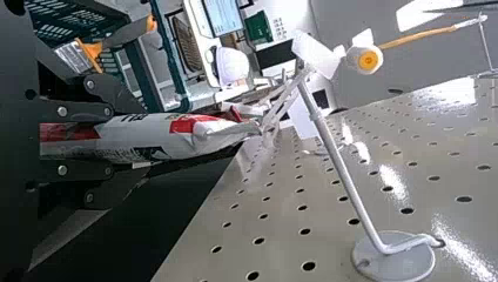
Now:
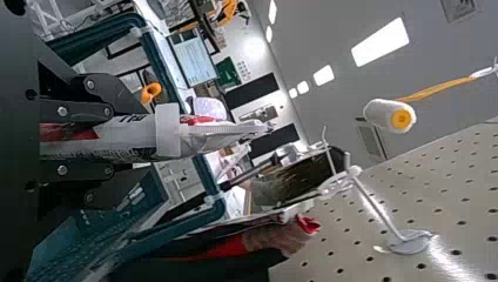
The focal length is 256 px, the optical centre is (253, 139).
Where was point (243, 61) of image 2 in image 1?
[280, 18]
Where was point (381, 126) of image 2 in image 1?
[353, 68]
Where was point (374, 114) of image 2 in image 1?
[349, 57]
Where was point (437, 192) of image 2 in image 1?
[378, 123]
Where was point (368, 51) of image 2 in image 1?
[415, 14]
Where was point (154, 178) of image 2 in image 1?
[153, 95]
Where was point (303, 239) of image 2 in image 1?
hidden
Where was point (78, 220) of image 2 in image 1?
hidden
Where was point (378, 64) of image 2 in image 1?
[424, 30]
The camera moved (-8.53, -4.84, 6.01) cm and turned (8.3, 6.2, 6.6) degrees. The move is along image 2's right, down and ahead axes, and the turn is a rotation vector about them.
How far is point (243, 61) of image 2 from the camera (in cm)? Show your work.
In image 1: (280, 18)
Lens distortion: small
With the camera's turn undone = (280, 18) rotated by (-8.3, -6.2, -6.6) degrees = (240, 60)
Disparity in x = 240 - 243 = -3 px, too small to triangulate
Depth ≈ 606.9 cm
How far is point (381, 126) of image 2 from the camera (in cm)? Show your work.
In image 1: (353, 68)
Lens distortion: small
With the camera's turn undone = (353, 68) rotated by (-8.3, -6.2, -6.6) degrees = (314, 100)
Disparity in x = 314 - 381 = -67 px
Pixels from centre = 314 - 253 = 61 px
Depth = (focal length * move right - pixels from centre * move ahead) / disparity = (256 * (-8.53) - 61 * 6.01) / (-67) = (-2183.68 - 366.61) / (-67) = -2550.29 / (-67) = 38.1 cm
